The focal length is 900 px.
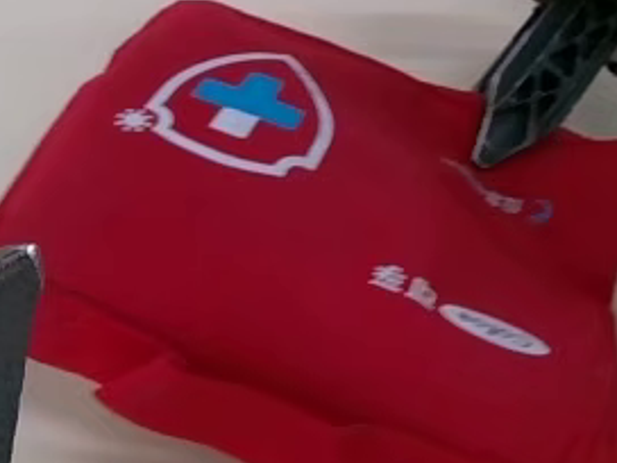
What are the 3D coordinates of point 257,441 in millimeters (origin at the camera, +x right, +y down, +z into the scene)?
(-13, 51, 218)

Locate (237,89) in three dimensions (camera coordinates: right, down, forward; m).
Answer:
(-0.022, -0.043, 0.268)

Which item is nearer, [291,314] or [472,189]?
[291,314]

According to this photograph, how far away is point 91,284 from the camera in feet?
0.707

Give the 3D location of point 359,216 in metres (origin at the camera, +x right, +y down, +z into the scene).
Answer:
(0.014, -0.004, 0.247)

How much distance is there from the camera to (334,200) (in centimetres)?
24.7

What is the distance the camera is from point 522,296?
25.2 centimetres

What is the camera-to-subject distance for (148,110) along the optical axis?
254 mm

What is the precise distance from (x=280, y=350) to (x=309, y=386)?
11 mm

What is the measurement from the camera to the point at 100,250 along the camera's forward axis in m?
0.221

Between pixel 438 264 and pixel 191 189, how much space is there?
70 mm

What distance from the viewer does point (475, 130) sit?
30.4 centimetres

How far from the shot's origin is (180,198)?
234 millimetres

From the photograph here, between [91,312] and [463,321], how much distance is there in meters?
0.095

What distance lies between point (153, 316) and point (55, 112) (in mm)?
208

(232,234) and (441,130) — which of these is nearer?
(232,234)

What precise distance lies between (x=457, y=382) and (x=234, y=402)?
0.054 m

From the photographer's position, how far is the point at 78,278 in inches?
8.49

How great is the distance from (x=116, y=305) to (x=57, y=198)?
36mm

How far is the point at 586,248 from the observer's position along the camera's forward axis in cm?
28.1
